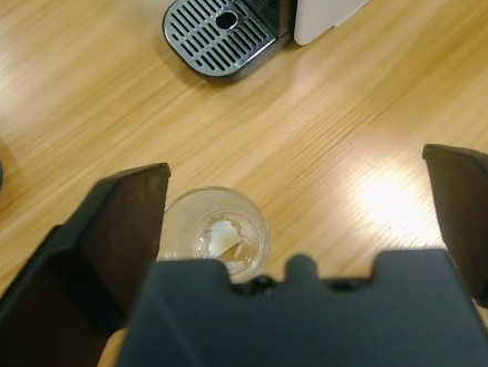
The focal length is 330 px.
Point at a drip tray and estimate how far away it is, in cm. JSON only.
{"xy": [211, 27], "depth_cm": 28.8}
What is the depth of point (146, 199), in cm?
10.6
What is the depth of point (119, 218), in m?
0.090
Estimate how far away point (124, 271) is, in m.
0.089
